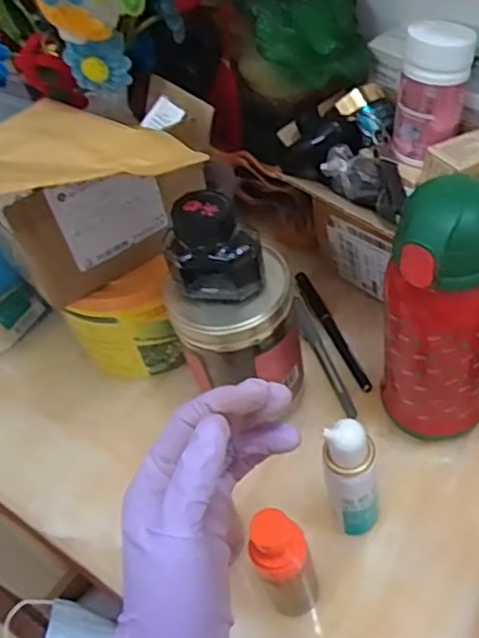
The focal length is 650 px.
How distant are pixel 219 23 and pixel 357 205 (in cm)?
21.0

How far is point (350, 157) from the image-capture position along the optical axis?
0.51 metres

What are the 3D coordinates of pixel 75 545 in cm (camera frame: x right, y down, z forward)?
(-11.6, 16.5, 49.3)

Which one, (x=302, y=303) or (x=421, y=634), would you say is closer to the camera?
(x=421, y=634)

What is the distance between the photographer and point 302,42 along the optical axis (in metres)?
0.51

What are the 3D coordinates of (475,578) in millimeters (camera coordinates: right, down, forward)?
(158, 173, 412)

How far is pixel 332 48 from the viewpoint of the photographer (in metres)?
0.50

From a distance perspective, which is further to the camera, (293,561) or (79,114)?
(79,114)

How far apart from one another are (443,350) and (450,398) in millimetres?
48

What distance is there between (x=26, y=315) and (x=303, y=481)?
0.986 feet

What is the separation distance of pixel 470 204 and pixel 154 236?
0.823 feet

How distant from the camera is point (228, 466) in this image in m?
0.35

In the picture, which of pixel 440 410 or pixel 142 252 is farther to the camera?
pixel 142 252

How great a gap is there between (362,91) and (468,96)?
88 mm

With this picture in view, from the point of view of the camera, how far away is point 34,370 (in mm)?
616

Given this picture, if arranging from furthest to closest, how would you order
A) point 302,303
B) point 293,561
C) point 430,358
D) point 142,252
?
point 302,303 → point 142,252 → point 430,358 → point 293,561

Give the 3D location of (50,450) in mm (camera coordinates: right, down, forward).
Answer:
(-153, 110, 569)

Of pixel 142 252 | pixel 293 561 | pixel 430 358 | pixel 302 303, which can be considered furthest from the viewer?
pixel 302 303

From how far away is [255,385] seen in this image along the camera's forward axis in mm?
300

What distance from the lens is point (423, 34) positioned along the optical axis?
0.44 meters

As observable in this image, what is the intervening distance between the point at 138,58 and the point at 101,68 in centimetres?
13.5

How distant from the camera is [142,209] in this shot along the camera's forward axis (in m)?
0.50

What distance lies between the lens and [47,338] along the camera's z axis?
2.046 ft
